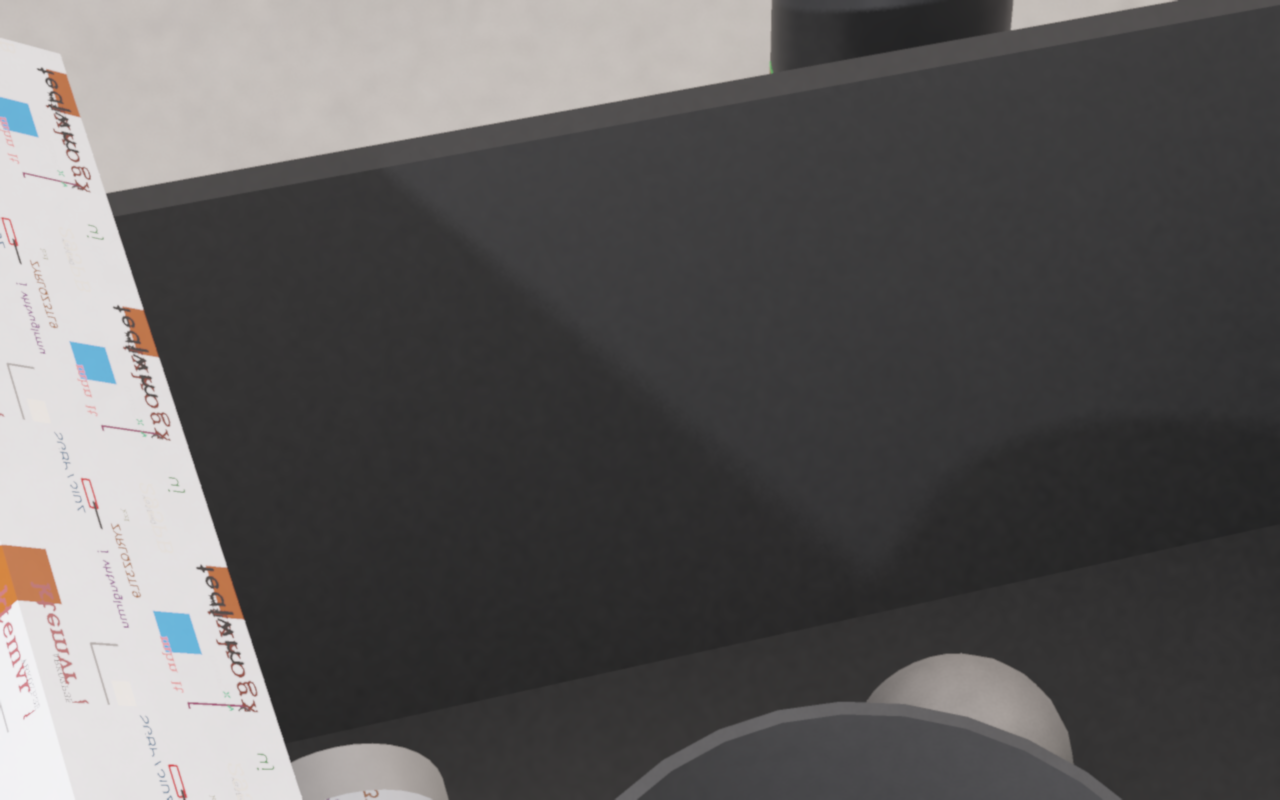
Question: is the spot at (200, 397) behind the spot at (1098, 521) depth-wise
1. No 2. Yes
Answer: 1

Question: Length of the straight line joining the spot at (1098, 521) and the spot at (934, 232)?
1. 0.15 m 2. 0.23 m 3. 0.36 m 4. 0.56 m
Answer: 1

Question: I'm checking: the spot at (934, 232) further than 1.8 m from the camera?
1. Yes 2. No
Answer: 2

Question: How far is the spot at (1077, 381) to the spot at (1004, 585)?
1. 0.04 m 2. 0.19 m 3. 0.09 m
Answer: 3

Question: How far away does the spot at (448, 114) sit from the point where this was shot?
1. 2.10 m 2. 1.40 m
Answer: 2

